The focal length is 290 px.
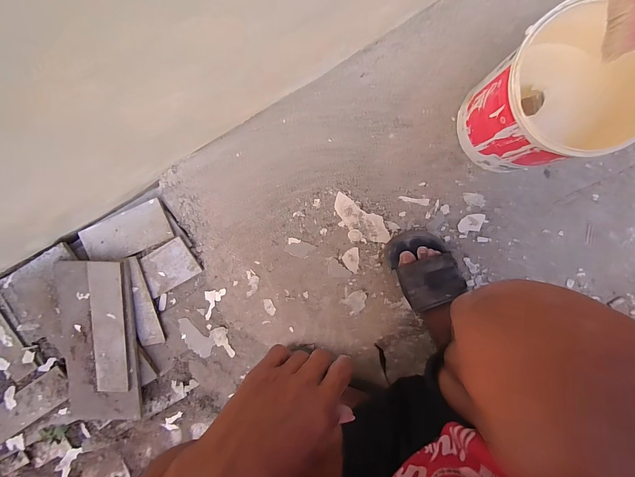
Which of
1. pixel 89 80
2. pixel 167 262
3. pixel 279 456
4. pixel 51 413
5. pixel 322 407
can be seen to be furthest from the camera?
pixel 51 413

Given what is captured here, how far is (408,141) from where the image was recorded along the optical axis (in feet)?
1.803

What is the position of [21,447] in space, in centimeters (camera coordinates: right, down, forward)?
(-70.3, 49.7, 68.7)

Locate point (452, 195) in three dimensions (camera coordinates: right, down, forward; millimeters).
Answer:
(256, -82, 547)

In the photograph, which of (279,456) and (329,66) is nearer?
(279,456)

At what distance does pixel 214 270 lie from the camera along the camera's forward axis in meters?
0.608

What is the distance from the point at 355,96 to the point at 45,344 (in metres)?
0.863

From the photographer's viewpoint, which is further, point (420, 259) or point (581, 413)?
point (420, 259)

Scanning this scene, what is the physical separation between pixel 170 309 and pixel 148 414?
0.260 m

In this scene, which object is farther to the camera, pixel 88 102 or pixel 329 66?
pixel 329 66

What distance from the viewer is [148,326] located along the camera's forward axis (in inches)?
25.00

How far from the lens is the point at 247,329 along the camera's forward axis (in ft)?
2.051

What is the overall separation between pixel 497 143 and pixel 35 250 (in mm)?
906

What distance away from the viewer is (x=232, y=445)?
184 mm

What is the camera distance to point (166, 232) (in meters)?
0.595

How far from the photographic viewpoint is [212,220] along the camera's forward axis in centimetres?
59.2

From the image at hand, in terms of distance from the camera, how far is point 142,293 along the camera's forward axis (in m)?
0.619

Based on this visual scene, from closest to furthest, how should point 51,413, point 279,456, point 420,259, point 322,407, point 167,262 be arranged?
point 279,456, point 322,407, point 420,259, point 167,262, point 51,413

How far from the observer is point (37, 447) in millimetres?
695

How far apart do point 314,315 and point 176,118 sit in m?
0.434

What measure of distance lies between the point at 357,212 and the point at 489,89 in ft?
0.918

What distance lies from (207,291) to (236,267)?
94 millimetres

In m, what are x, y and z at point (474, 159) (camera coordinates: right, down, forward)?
(0.290, -0.146, 0.534)
